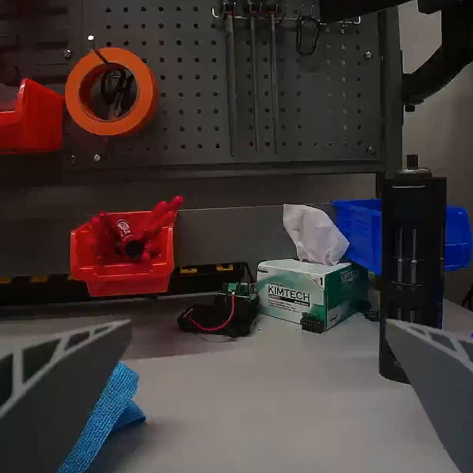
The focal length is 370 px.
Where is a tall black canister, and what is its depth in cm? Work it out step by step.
Pixel: (411, 272)
Opposite edges: (380, 275), (444, 277)
Span in pixels = sqrt((444 - 380)^2 + (277 - 275)^2) = 64 px
Real span ≈ 5.7 cm
Depth = focal length * real span / span in pixels = 370 * 5.7 / 64 = 33.0 cm
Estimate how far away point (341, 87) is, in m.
0.577
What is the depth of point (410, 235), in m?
0.330
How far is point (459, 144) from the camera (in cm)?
75.0
